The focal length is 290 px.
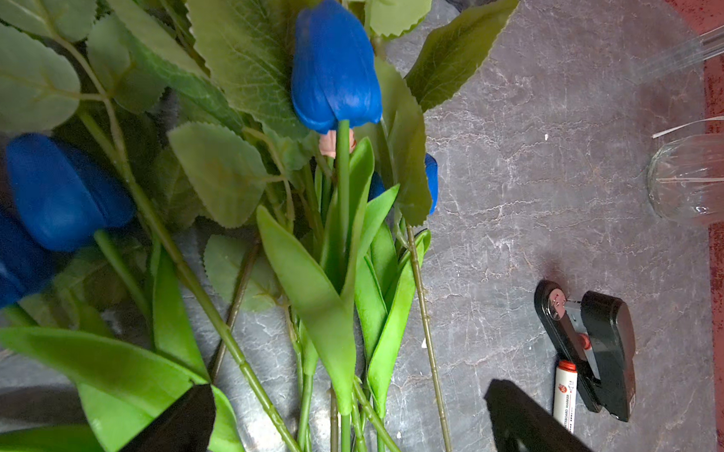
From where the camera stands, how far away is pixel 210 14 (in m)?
0.10

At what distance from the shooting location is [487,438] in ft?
0.80

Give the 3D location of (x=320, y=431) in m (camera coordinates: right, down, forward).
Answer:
(-0.027, 0.123, 0.180)

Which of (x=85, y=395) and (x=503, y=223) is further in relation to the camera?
(x=503, y=223)

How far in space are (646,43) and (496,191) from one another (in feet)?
1.32

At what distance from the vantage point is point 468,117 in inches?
10.22

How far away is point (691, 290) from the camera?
46.5 cm

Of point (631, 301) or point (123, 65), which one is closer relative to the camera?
point (123, 65)

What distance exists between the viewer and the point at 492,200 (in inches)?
10.52

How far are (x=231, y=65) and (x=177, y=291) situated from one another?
9.7 cm

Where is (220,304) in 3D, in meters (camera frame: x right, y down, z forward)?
(-0.080, 0.042, 0.159)

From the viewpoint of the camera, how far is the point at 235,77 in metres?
0.10

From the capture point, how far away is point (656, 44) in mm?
456

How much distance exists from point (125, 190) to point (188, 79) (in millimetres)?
55

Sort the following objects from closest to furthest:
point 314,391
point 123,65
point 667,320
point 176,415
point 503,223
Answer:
point 176,415 → point 123,65 → point 314,391 → point 503,223 → point 667,320

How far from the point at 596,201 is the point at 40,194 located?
0.47m

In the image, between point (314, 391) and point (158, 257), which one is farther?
point (314, 391)

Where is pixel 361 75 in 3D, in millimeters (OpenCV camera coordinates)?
(0, -48, 100)

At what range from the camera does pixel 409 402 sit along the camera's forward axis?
0.695 feet

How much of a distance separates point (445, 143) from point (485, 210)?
67mm

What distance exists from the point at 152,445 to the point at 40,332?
0.06 metres

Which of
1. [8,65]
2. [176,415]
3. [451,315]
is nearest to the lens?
[176,415]

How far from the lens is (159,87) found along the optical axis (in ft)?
0.47
